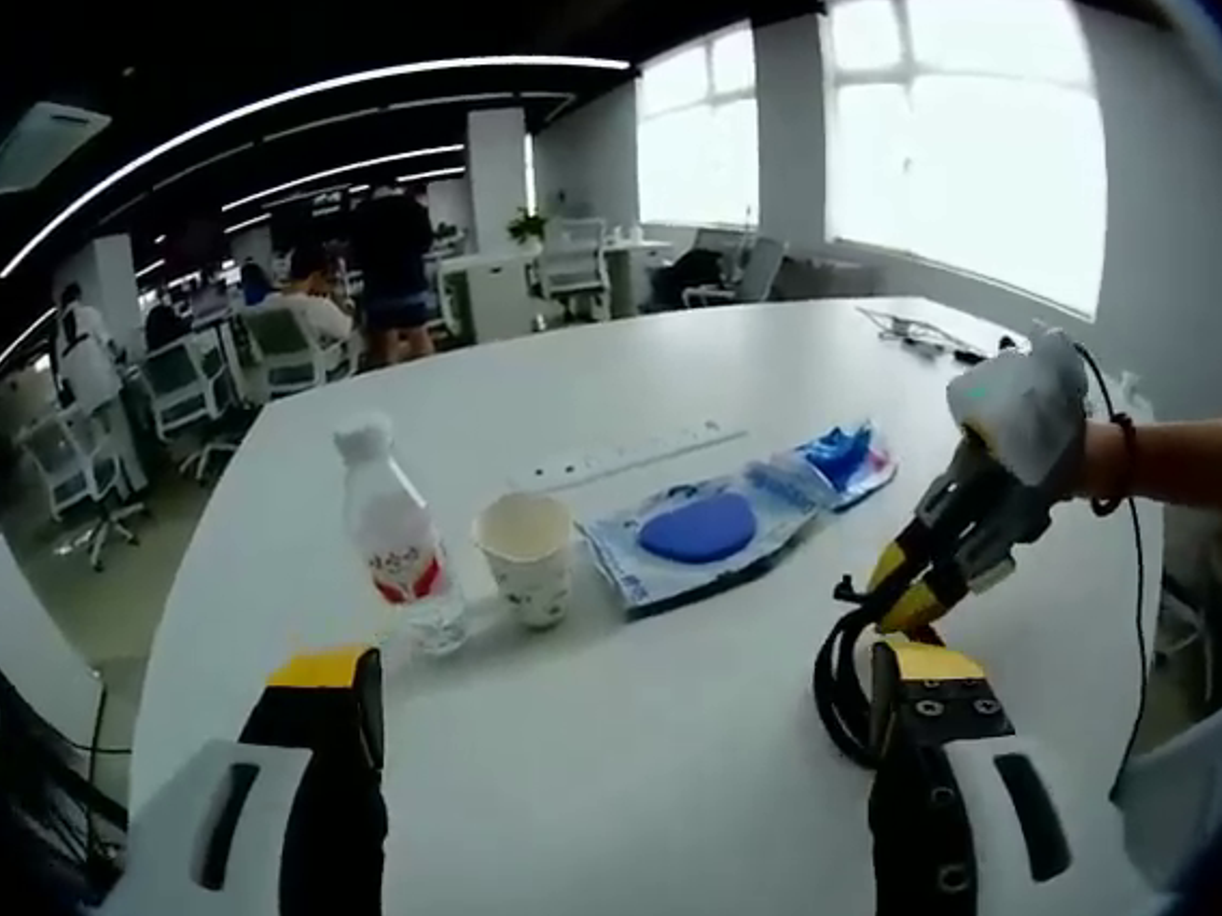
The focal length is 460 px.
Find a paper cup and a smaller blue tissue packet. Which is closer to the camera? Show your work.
Paper cup: pixel (520, 531), depth ≈ 32.1 cm
Smaller blue tissue packet: pixel (699, 539), depth ≈ 37.3 cm
Compare the depths: 32.1 < 37.3
Answer: paper cup
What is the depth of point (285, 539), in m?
0.40
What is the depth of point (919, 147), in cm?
160.4
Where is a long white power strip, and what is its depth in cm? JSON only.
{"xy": [563, 470], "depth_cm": 50.0}
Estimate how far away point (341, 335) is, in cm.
195.9
